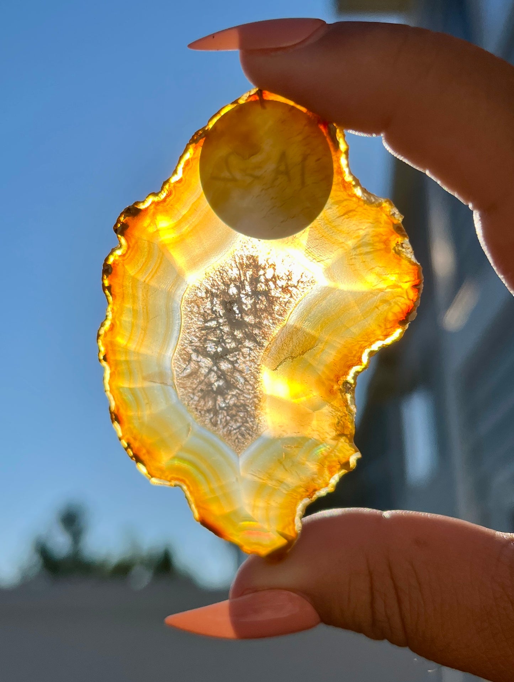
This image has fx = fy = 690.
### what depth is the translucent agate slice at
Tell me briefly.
Estimated at 10.0cm.

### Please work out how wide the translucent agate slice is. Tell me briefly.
Roughly 4.2cm.

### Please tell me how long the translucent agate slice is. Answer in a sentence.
It's about 6.3cm long.

